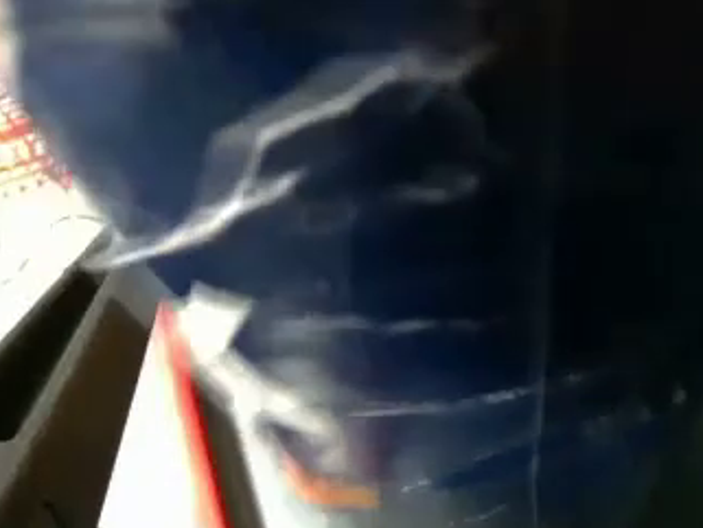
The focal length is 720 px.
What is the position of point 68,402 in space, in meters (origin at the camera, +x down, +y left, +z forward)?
(0.016, 0.033, 0.087)

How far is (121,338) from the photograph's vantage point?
0.10m

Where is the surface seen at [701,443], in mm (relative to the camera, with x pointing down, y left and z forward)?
(43, -84, 166)

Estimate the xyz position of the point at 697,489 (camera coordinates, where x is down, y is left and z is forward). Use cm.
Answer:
(5.2, -8.0, 16.0)

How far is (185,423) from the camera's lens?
194mm

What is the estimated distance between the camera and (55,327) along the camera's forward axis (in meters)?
0.10

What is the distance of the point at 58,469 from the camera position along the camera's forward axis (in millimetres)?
84

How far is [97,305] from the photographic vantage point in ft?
0.32

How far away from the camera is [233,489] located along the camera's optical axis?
0.597 ft

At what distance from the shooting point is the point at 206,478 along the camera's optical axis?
0.18 metres

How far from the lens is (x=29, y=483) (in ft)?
0.26

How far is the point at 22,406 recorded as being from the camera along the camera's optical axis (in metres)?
0.09
